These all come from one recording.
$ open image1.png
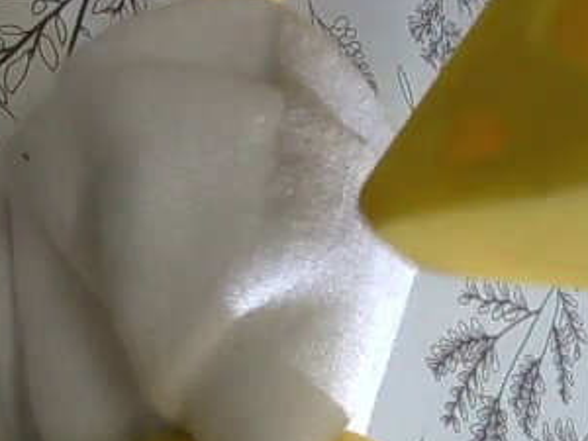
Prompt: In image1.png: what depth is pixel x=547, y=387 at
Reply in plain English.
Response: Around 177 mm.

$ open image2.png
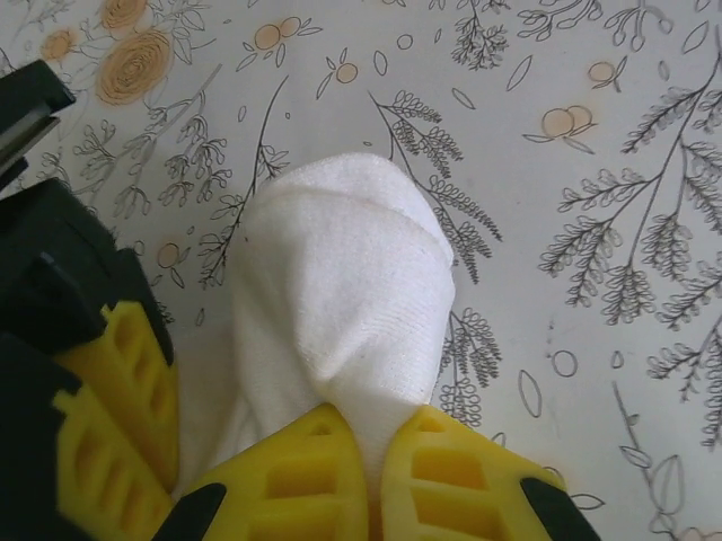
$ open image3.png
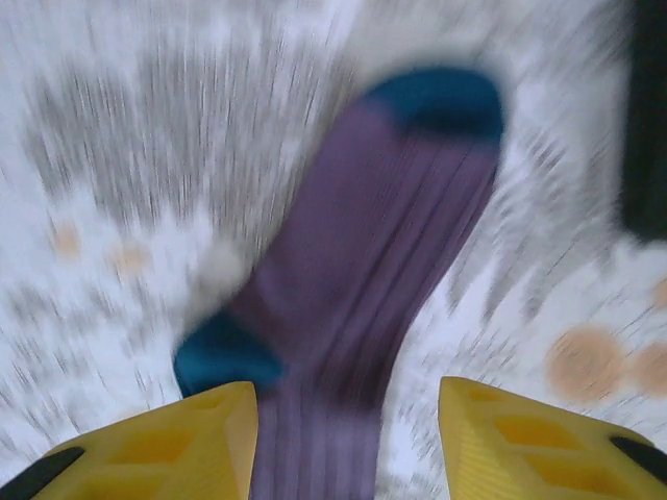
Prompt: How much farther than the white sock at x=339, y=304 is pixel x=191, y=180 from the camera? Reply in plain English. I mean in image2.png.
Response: My estimate is 83 mm.

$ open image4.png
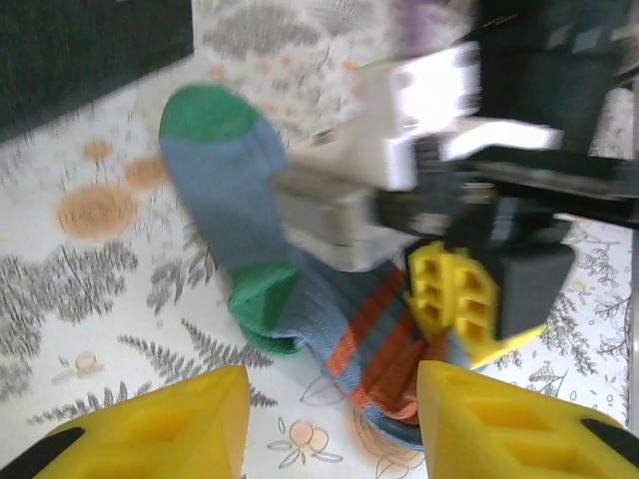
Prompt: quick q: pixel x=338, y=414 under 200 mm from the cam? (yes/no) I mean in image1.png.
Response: yes

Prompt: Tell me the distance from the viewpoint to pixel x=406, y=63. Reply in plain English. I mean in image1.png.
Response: Depth: 175 mm.

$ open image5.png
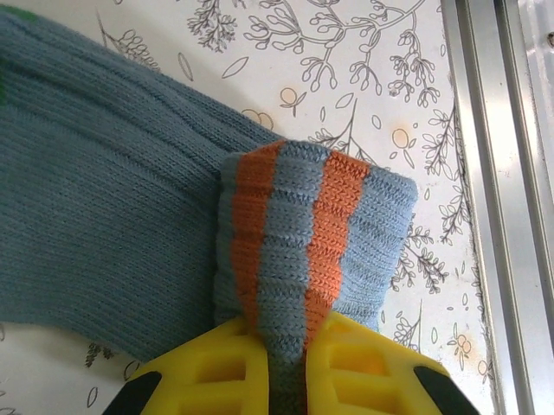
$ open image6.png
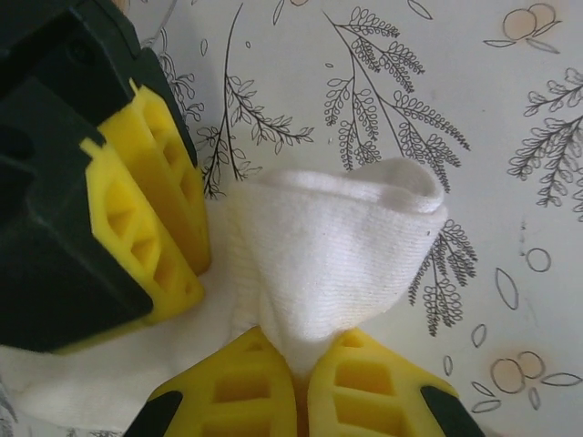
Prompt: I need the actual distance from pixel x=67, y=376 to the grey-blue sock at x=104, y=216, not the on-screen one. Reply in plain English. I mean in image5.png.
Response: Around 47 mm, point to point.

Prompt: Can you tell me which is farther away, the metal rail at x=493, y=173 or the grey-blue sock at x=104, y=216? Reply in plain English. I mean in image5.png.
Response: The metal rail, by depth.

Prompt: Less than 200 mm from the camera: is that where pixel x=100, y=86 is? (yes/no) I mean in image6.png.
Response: yes

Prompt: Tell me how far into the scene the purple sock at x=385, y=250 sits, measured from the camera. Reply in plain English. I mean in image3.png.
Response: The camera is 185 mm from the purple sock at x=385, y=250.

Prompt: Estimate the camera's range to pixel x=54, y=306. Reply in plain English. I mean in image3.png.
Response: Roughly 184 mm.

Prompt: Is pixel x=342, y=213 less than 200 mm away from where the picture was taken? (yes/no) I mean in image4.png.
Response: yes

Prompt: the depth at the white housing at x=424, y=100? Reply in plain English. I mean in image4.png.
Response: Approximately 85 mm.

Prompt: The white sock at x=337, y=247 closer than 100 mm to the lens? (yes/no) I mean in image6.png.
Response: yes

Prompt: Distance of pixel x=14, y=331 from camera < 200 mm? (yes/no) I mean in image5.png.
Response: yes

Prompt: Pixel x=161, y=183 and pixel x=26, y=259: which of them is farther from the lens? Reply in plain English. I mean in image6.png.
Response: Pixel x=161, y=183, it's more distant.

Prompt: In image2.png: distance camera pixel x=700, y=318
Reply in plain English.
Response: The depth is 103 mm.

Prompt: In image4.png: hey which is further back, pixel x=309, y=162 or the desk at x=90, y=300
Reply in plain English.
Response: the desk at x=90, y=300

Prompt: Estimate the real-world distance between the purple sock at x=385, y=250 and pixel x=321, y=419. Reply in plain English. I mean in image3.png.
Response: I get 80 mm.

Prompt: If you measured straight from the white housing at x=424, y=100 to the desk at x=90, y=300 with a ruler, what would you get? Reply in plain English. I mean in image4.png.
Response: Just about 181 mm.

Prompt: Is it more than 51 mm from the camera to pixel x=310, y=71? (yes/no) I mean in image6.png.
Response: yes

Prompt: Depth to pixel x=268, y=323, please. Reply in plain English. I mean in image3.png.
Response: Somewhere near 182 mm.

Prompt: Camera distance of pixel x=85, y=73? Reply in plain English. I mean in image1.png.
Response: I'd say 80 mm.

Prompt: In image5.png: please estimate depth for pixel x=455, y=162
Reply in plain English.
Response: 161 mm or so.

